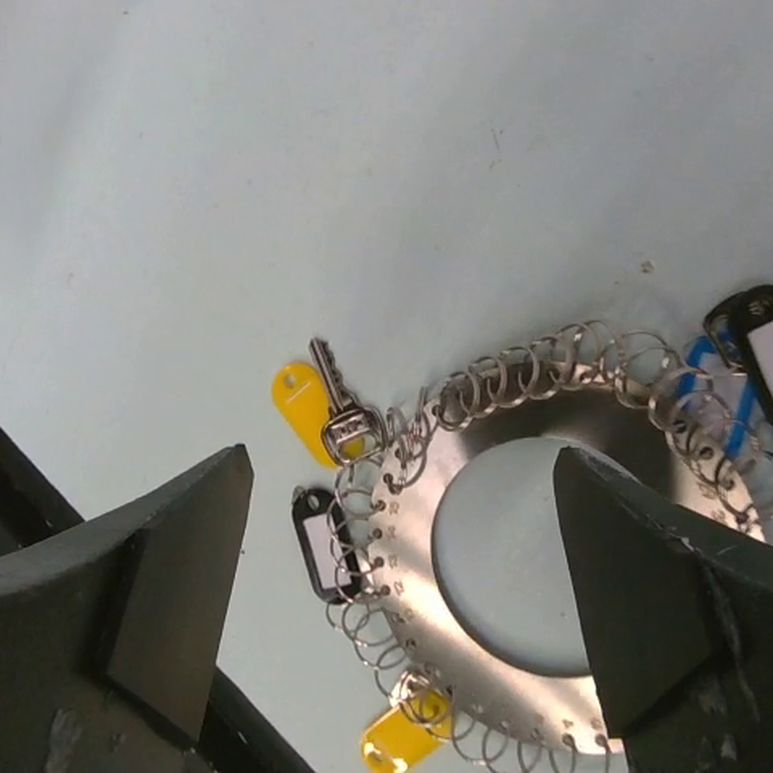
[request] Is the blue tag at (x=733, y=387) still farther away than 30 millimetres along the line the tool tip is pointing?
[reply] yes
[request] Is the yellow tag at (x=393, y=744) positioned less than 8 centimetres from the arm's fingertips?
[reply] no
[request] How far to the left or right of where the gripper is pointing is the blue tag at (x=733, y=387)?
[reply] Approximately 10.7 centimetres right.
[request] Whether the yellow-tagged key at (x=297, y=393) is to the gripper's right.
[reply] no
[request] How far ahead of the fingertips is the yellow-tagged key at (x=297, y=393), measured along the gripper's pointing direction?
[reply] Around 8.3 centimetres forward.
